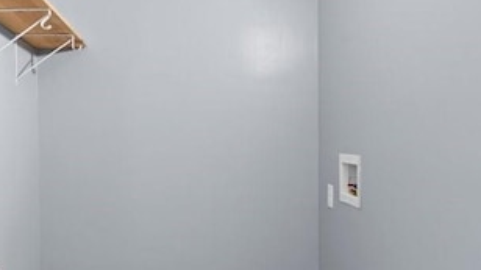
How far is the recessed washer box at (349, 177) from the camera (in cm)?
222.5
